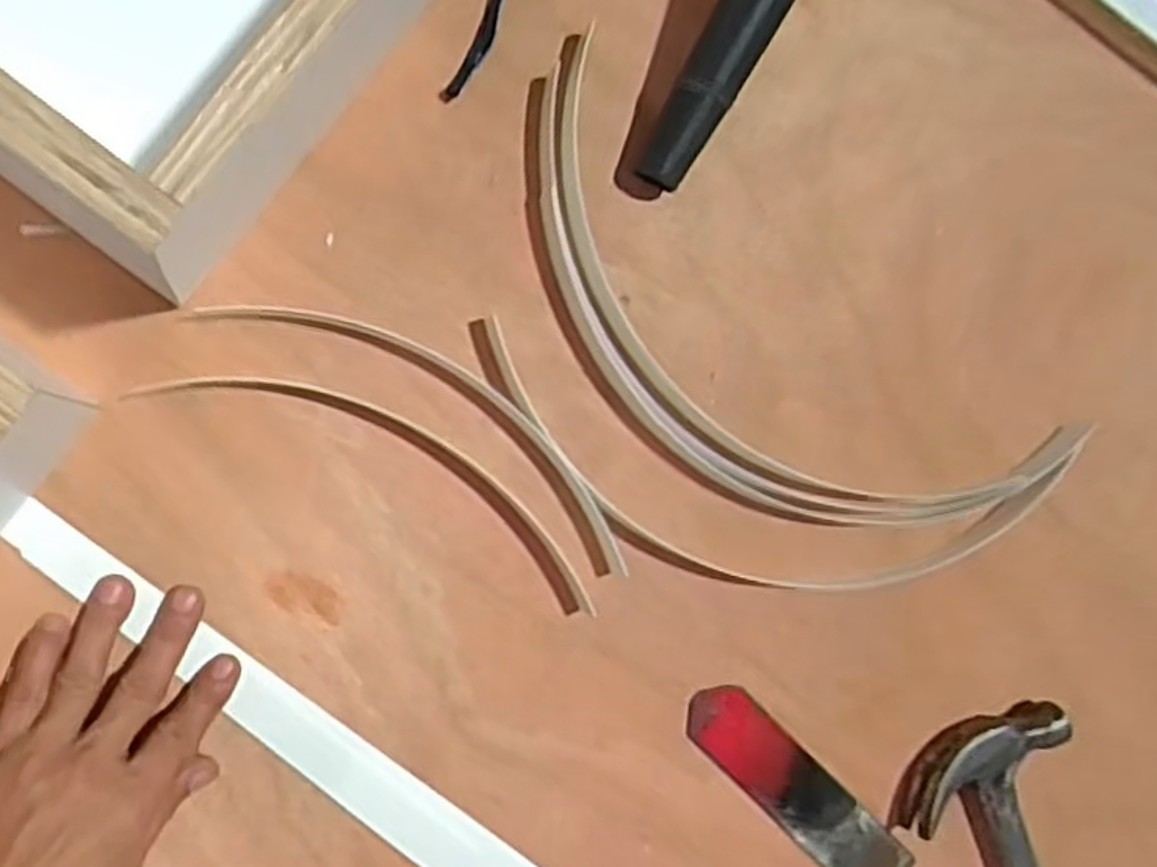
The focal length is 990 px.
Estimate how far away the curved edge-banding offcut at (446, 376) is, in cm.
50.9
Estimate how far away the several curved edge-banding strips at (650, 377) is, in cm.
53.1
